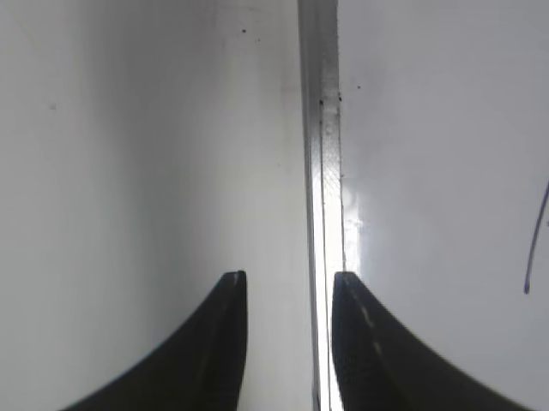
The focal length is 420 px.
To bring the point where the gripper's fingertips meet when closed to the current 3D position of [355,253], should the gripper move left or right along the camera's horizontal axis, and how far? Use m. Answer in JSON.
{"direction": "right", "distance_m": 0.043}

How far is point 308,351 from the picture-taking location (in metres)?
0.254

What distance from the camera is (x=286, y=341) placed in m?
0.253

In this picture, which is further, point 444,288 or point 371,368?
point 444,288

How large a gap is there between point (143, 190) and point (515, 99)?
0.673 feet

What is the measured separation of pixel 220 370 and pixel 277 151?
16.1 cm

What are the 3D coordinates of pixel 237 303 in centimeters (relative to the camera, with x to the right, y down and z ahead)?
(-0.9, 2.6, 9.8)

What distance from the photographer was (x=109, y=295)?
0.246 meters

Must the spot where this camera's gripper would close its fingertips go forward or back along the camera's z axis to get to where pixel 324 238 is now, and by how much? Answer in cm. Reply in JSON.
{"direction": "forward", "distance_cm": 11.9}

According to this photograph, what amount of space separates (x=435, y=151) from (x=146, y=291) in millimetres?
181

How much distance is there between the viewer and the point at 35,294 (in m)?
0.246

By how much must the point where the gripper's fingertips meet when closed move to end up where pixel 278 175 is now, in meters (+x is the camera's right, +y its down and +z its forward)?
(-0.001, -0.044, 0.113)

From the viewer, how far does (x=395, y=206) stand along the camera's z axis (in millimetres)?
235

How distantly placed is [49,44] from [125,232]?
106mm

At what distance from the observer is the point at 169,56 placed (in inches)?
8.68

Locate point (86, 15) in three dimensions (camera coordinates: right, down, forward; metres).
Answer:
(-0.096, -0.090, 0.217)

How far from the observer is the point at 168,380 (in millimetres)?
68

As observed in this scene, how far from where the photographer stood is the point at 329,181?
23.2 centimetres

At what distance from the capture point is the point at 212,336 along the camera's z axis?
0.083 metres

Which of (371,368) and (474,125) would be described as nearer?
(371,368)

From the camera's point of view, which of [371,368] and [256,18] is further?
[256,18]

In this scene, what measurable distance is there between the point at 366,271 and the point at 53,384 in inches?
7.87

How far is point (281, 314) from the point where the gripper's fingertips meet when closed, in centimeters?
13.4

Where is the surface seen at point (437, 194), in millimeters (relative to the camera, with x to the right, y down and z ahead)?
(90, 2, 234)

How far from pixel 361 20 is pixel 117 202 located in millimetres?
162
